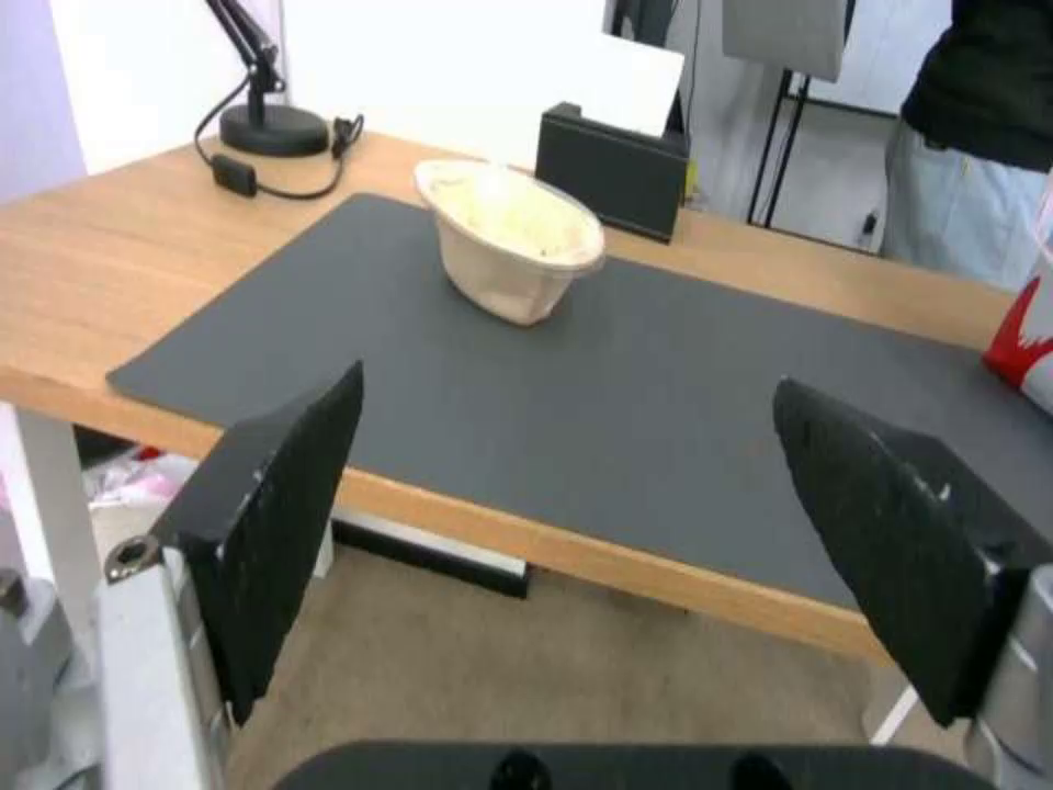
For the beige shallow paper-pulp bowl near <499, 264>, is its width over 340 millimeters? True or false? False
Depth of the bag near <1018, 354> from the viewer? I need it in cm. Approximately 54 centimeters
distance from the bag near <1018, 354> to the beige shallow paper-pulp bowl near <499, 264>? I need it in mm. Approximately 537 millimeters
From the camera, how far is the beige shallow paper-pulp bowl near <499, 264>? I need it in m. Approximately 0.44 meters
